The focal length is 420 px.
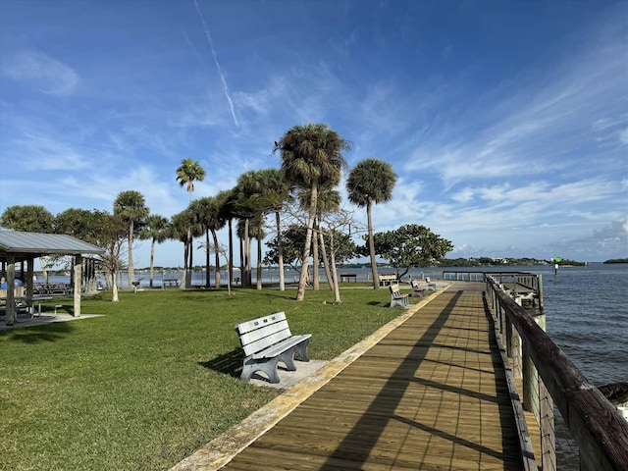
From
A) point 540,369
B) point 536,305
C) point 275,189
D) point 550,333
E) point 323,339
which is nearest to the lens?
point 540,369

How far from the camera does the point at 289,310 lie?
15.7 metres

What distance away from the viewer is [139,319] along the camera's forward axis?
1398 cm

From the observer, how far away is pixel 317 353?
774 centimetres

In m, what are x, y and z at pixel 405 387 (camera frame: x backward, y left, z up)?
(-5.51, -1.20, -1.98)

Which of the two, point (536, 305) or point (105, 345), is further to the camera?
point (536, 305)

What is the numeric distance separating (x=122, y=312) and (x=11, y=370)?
965 cm

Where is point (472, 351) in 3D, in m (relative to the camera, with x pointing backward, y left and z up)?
(-7.66, -2.88, -2.11)

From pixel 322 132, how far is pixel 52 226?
28.9m

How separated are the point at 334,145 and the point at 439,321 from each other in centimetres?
1112

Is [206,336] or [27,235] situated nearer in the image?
[206,336]

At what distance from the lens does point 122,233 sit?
31328 mm

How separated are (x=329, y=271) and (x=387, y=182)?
26.9 feet

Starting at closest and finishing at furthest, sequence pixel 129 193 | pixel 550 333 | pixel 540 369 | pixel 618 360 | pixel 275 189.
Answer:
pixel 540 369 → pixel 618 360 → pixel 550 333 → pixel 275 189 → pixel 129 193

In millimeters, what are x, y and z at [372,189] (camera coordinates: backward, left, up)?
(-31156, -4311, 3369)

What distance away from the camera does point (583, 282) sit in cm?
5831

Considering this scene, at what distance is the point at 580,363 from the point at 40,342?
48.2 feet

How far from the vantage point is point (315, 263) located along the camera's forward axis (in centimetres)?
3002

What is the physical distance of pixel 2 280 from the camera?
24.4 metres

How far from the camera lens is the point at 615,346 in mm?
15094

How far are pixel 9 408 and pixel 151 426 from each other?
2.17m

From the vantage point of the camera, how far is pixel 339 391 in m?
5.40

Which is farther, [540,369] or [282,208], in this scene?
[282,208]
